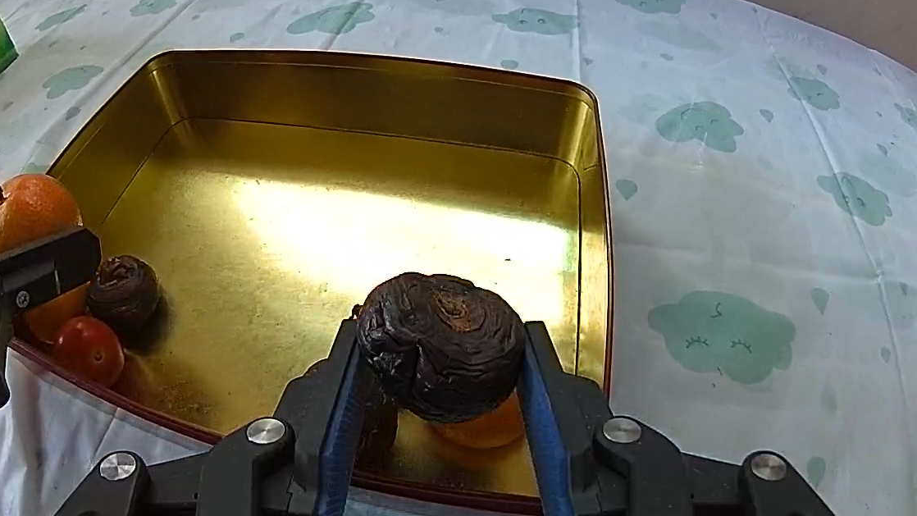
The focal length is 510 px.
What's the grasp width for the dark wrinkled fruit @ x=442, y=340 in centimeters? Just the number.
3.8
Which is the far one, the dark wrinkled fruit @ x=442, y=340 or the tomato @ x=86, y=347?
tomato
